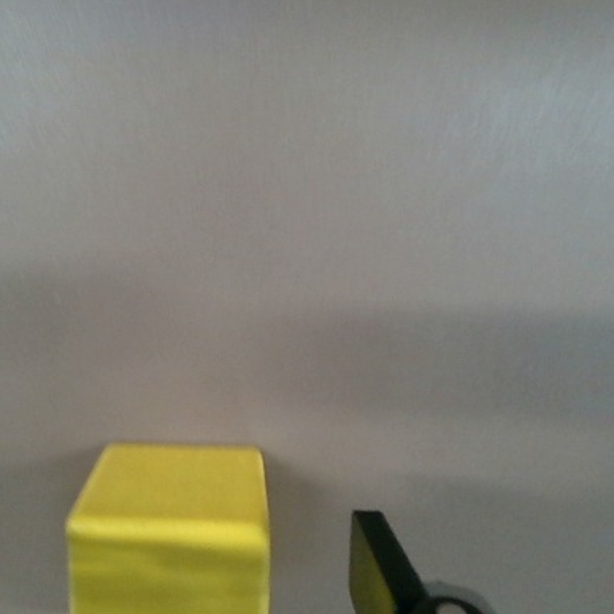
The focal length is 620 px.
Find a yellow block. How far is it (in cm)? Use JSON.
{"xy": [168, 522], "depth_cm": 15.3}
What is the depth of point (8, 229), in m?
0.185
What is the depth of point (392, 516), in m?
0.197
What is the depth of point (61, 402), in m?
0.194
